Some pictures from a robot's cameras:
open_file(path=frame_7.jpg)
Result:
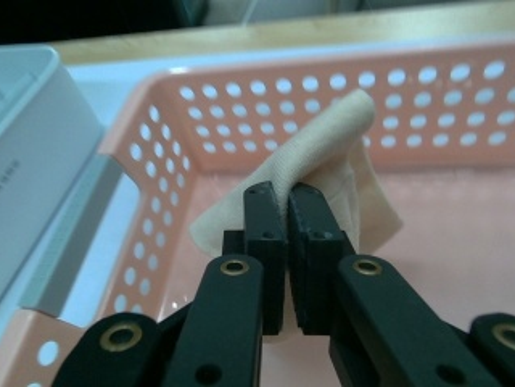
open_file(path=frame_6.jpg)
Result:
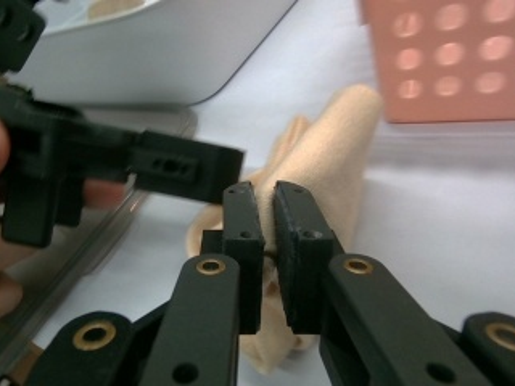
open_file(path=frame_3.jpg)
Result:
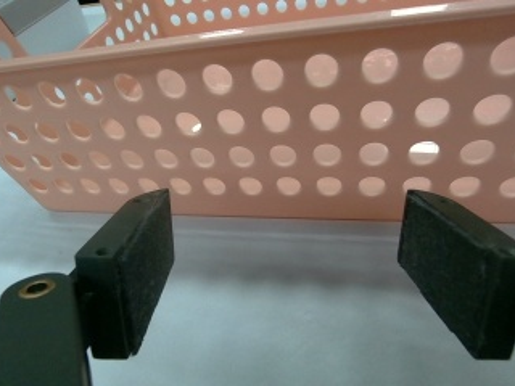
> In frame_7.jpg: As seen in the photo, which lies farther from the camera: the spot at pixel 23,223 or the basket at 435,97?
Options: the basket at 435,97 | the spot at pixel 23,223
the spot at pixel 23,223
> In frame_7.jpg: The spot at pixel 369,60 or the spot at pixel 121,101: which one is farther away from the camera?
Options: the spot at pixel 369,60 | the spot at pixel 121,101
the spot at pixel 121,101
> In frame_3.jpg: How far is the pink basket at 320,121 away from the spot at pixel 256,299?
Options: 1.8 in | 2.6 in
2.6 in
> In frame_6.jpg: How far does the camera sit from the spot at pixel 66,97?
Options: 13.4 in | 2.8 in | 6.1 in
13.4 in
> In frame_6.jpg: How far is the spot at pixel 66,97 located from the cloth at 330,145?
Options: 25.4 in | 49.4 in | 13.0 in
13.0 in
